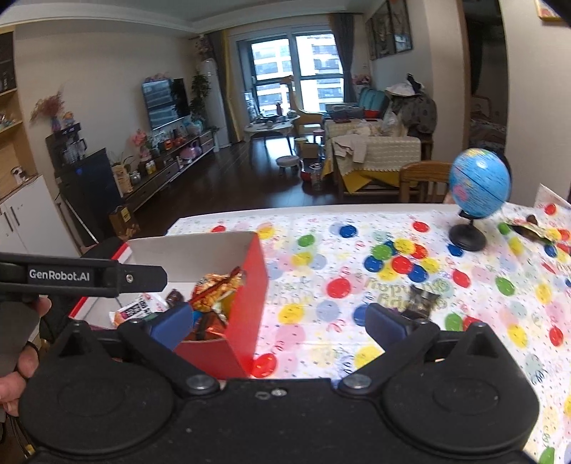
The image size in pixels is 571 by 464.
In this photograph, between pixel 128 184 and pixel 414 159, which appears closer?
pixel 414 159

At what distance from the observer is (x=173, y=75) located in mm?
3317

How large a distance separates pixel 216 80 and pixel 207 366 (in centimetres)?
486.3

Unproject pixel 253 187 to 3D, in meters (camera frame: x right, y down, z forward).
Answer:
(-0.292, -0.595, 2.816)

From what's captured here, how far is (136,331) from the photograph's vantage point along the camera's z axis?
0.077 metres

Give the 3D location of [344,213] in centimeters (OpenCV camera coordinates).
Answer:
(15.9, -7.5, 65.0)

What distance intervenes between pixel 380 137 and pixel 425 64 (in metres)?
0.794

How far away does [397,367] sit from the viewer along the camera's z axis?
0.062 metres

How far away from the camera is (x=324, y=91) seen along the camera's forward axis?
4.256 m

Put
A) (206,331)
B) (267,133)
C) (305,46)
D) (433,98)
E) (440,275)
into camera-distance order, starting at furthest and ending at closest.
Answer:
(305,46)
(267,133)
(433,98)
(440,275)
(206,331)

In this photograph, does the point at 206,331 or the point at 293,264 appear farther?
the point at 293,264

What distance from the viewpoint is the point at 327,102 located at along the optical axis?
171.54 inches

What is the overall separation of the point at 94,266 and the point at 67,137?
255.5 centimetres

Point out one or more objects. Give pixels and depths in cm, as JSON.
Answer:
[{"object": "wooden chair", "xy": [421, 178], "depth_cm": 85.3}]

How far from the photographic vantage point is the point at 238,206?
251.2 cm

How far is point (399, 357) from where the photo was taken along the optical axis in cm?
6.6

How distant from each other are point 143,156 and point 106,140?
60.6 cm

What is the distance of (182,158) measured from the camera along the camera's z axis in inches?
135.88
